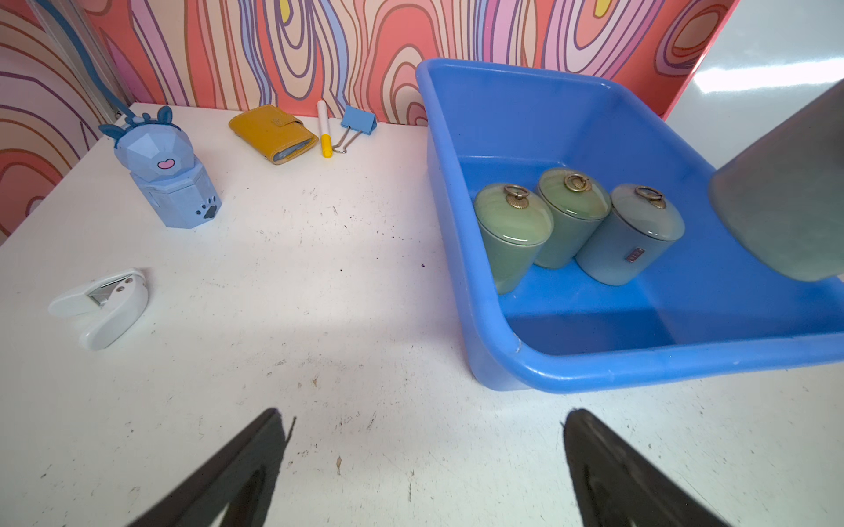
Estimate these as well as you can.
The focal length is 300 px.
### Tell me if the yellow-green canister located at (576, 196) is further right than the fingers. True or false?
true

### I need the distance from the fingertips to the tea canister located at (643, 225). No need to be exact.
31cm

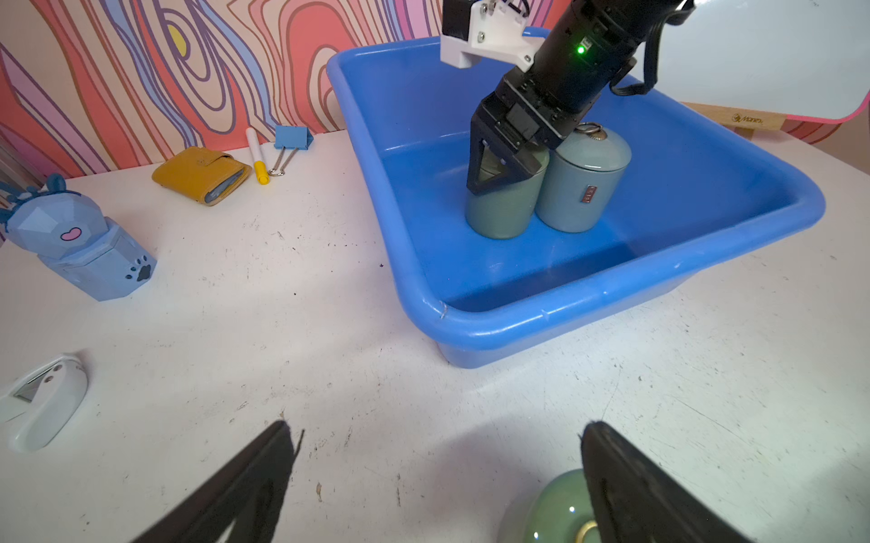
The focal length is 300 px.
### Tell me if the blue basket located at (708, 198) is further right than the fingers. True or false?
true

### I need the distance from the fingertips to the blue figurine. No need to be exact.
37cm

